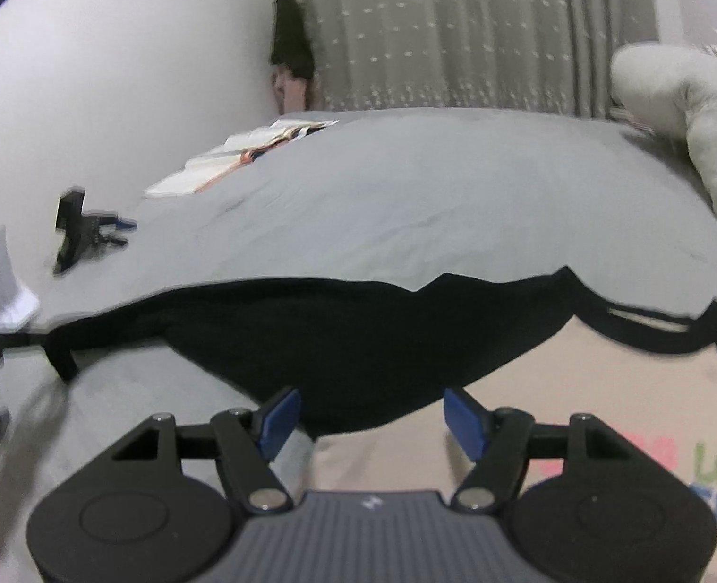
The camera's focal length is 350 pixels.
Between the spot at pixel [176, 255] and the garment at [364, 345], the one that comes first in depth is the garment at [364, 345].
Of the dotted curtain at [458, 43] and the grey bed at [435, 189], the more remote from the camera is the dotted curtain.
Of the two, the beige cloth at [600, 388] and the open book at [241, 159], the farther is the open book.
